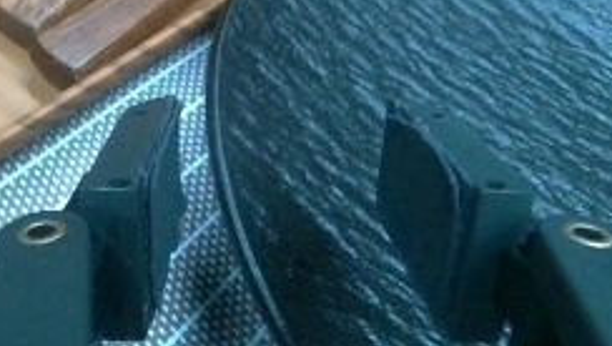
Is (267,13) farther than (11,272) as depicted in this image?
Yes

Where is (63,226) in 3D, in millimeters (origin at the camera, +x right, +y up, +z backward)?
(-30, -7, -66)

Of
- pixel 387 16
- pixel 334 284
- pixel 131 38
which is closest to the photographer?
pixel 334 284

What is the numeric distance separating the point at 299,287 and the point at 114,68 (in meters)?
0.065

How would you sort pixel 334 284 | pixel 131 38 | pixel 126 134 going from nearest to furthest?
pixel 126 134 → pixel 334 284 → pixel 131 38

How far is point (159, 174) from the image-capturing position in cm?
7.8

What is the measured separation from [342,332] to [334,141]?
4.8 cm

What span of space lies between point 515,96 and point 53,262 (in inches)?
5.92

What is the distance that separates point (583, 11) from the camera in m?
0.201

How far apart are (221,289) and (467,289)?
0.059m

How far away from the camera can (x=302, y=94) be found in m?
0.136

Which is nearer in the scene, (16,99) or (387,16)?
(16,99)

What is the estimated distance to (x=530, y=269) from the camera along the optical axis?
7.4 centimetres

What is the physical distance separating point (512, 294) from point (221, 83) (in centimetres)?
7.2

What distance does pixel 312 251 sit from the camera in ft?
0.371

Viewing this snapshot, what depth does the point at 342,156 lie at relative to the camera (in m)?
0.134

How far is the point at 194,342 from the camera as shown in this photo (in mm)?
114

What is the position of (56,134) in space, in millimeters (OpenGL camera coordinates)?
(-60, 9, -124)

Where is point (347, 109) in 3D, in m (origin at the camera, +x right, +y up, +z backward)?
(0.010, 0.017, -0.143)

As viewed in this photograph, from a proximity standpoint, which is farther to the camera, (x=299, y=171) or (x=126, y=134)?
(x=299, y=171)

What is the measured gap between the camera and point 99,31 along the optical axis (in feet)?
0.416

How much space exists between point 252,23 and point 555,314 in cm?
9.6

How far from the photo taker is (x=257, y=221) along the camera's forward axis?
107 mm
